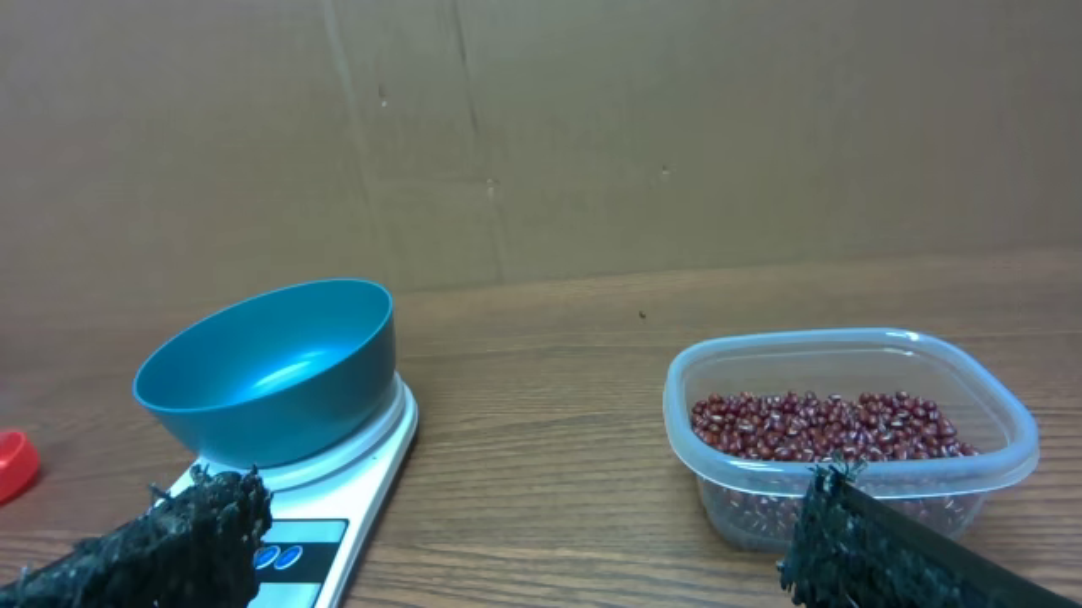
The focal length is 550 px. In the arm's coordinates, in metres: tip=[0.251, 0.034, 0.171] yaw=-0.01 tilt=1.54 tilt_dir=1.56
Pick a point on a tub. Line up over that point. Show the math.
Tub: pixel (846, 342)
Spot straight below the gripper: below the picture
Offset right in the picture ≈ 0.166 m
Offset up in the picture ≈ 0.208 m
Picture right, in the arm's axes = (cos(yaw), sin(yaw)) = (cos(-0.01), sin(-0.01)) = (1.000, -0.010)
Picture up, in the arm's axes = (-sin(yaw), cos(yaw)) = (0.010, 1.000)
Move = offset right * picture right + offset up * picture up = 0.166 * (1.000, -0.010) + 0.208 * (0.010, 1.000) = (0.168, 0.206) m
New position = tip + move = (0.251, 0.034) + (0.168, 0.206) = (0.419, 0.240) m
Distance to move = sqrt(0.168^2 + 0.206^2) = 0.266 m
Lined up to begin with (within 0.02 m)? 0.266 >= 0.02, so no
